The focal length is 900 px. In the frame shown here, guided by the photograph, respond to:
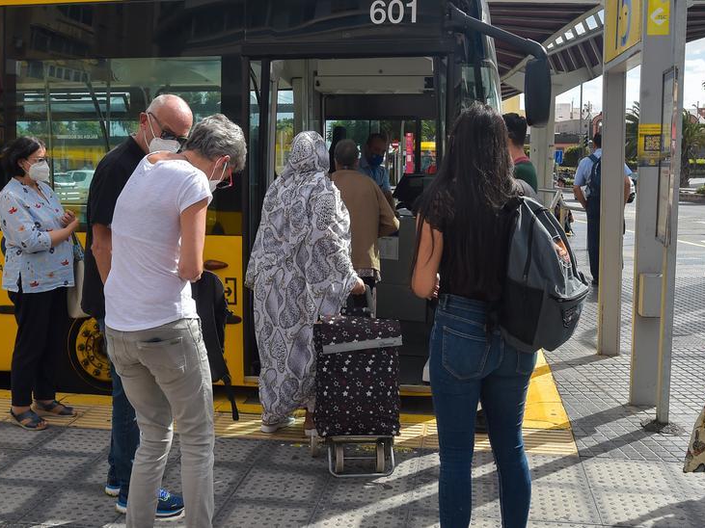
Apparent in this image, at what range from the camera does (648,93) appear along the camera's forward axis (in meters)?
5.54

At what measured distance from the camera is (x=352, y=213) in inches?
222

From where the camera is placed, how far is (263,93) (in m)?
5.47

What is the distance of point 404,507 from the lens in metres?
4.19

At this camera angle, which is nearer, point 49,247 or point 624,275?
point 49,247

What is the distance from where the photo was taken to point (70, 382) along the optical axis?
6002 millimetres

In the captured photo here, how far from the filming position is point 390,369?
4713 mm

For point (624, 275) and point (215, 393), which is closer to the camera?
point (215, 393)

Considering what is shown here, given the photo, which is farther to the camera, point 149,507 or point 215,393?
point 215,393

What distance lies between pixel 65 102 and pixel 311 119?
2.02 meters

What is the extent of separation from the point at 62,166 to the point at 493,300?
3.48 metres

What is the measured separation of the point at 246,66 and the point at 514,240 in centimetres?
282

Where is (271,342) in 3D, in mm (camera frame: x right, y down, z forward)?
(-452, 438, 4979)

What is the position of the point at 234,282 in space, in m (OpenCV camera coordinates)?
(-0.72, 0.12, 5.48)

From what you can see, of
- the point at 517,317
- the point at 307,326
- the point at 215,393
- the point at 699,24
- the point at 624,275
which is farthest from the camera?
the point at 624,275

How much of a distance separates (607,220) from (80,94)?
4.03 metres

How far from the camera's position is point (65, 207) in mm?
5645

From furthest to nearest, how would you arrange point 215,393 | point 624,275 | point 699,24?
point 624,275, point 699,24, point 215,393

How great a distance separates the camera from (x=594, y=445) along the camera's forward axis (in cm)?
511

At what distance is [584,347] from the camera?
7.82m

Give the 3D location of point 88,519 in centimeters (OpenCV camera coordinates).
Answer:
(-119, 115, 400)

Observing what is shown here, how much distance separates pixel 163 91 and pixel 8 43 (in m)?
1.07

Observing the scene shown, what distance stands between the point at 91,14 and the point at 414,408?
10.6 feet
